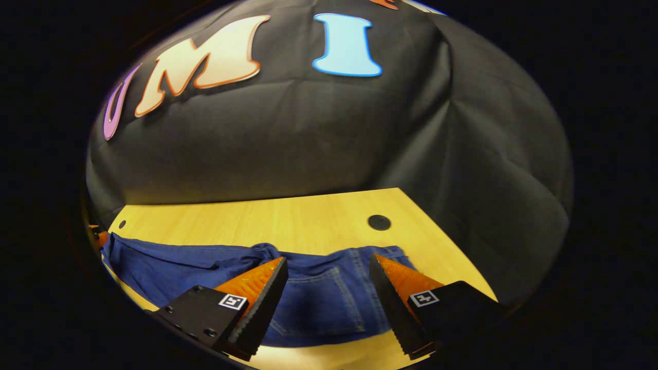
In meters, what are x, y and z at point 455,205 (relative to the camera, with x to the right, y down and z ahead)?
(0.530, 0.075, 0.546)

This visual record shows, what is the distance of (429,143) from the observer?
1.602 feet

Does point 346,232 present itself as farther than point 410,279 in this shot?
Yes

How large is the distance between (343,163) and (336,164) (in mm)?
19

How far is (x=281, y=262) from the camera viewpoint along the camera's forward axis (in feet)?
0.419

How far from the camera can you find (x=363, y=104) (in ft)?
1.160

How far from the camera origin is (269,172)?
1.281 feet

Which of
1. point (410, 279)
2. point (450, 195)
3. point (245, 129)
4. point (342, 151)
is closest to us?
point (410, 279)

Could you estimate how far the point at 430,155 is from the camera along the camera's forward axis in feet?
1.690

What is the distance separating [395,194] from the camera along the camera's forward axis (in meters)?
0.478

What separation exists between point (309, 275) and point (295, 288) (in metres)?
0.034

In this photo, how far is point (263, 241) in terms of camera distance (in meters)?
0.298

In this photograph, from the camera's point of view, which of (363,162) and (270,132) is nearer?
(270,132)

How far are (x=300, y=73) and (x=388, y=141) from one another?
31.3cm

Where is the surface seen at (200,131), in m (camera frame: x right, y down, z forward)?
(-0.303, -0.155, 0.276)

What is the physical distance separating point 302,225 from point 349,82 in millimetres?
393

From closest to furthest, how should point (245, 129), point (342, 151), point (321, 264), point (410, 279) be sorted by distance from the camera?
point (410, 279)
point (321, 264)
point (245, 129)
point (342, 151)

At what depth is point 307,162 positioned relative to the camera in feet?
1.325

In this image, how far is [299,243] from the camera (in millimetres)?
300

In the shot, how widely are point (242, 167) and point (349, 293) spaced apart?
1.229 ft

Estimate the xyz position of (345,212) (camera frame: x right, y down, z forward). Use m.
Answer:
(0.039, 0.063, 0.395)

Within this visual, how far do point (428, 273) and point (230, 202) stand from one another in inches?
19.98

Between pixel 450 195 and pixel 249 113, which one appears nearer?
pixel 249 113
